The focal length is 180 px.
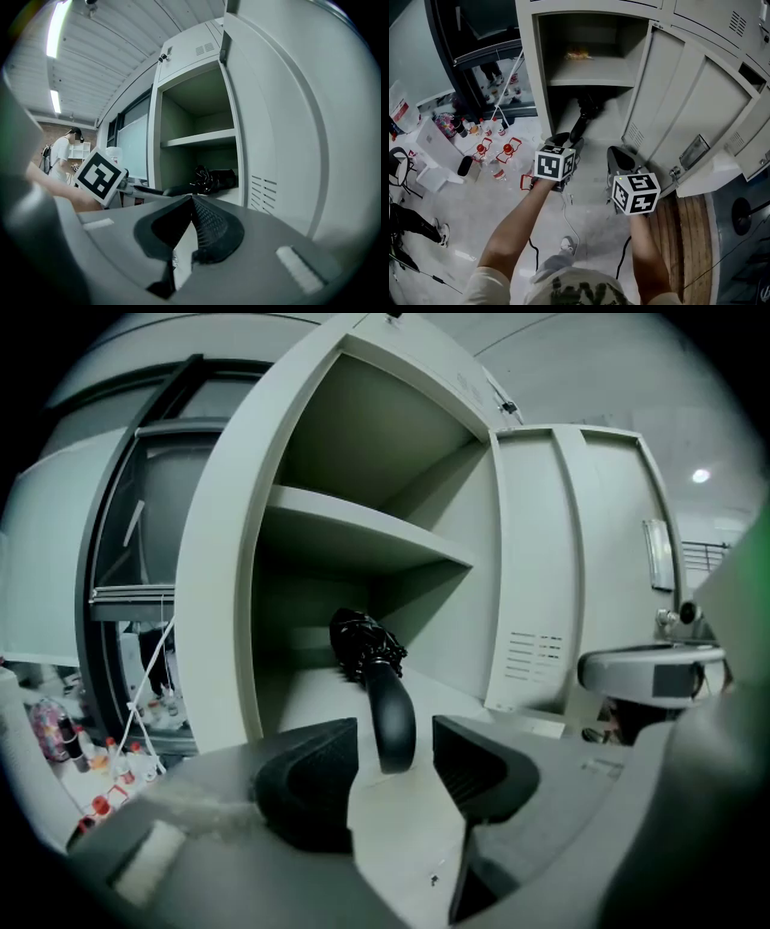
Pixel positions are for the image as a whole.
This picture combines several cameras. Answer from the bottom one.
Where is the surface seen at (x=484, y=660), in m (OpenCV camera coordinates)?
(0.132, 0.052, 0.229)

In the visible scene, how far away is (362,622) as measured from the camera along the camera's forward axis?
0.186 m

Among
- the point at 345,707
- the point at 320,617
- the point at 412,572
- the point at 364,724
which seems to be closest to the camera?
the point at 364,724

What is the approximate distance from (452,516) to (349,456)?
24.6cm

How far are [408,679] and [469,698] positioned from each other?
0.112 meters

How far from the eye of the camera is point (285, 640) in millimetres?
430

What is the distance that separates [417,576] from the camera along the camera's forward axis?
353 millimetres

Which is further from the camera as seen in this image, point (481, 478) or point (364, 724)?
point (481, 478)

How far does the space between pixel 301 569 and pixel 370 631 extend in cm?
34.3

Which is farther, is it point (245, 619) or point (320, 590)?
point (320, 590)

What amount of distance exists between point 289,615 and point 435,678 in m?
0.373

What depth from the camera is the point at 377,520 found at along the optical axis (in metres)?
0.154

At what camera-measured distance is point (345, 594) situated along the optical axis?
499 mm

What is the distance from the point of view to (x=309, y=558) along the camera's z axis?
0.301 m

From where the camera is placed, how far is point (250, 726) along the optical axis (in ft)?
0.252

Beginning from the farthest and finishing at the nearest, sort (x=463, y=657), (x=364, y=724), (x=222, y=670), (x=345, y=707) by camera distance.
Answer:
(x=463, y=657) > (x=345, y=707) > (x=364, y=724) > (x=222, y=670)

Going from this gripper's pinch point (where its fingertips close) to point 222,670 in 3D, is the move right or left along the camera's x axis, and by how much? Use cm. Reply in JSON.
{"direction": "left", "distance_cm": 8.1}

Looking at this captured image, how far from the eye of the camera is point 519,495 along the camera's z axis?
0.181 metres

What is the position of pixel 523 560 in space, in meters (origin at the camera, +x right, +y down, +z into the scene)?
(0.168, -0.077, 0.187)

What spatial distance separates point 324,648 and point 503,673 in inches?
16.56

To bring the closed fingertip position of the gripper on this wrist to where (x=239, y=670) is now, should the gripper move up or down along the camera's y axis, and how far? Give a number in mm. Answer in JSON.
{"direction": "up", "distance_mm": 31}

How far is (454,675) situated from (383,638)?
16.0 centimetres

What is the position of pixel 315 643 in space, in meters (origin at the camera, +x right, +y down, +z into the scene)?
(-0.196, 0.056, 0.474)

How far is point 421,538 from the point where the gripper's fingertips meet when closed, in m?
0.166

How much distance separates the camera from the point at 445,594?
0.293 meters

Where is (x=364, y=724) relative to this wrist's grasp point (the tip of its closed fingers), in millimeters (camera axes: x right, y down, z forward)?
(-31, 43, 50)

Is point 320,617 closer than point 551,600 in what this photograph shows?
No
